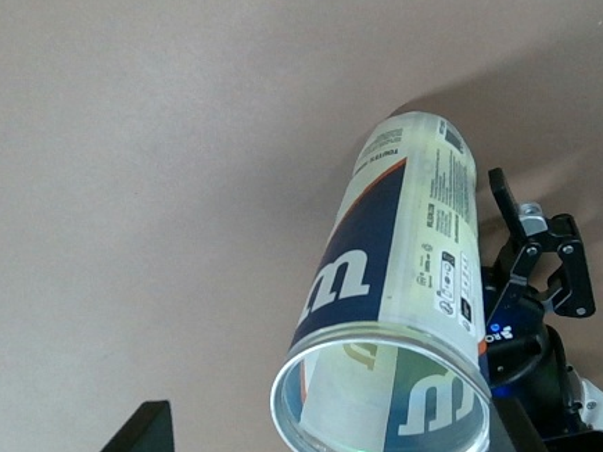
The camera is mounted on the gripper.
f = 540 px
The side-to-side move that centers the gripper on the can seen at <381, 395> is 0.017 meters to the right.
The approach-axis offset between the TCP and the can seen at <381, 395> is 0.063 meters.
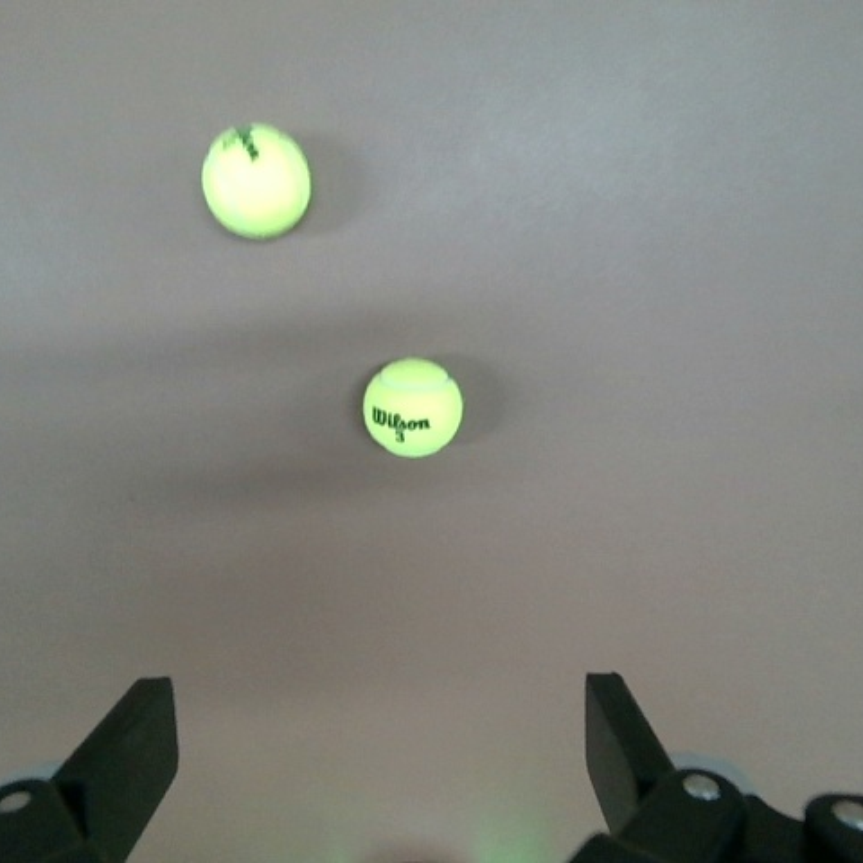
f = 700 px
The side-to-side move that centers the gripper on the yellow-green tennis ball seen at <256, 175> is 0.090 meters to the left.
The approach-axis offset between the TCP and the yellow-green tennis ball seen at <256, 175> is 0.281 meters.
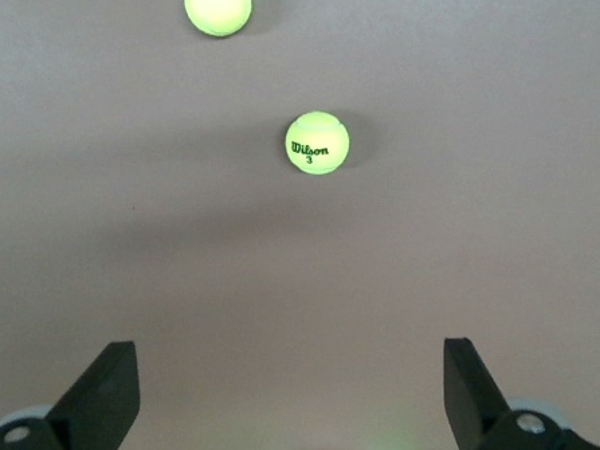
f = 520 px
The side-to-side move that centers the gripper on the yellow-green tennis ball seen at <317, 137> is 0.006 meters to the right.
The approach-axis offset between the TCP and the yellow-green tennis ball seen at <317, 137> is 0.385 meters.
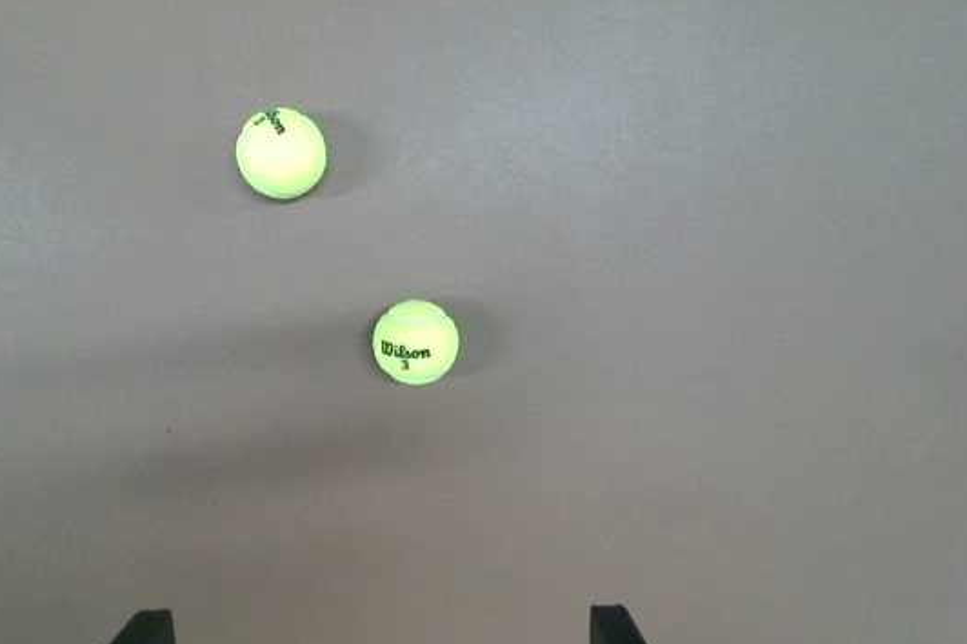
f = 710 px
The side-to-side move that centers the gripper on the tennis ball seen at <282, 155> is 0.094 meters to the left.
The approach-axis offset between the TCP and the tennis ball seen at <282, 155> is 0.376 meters.
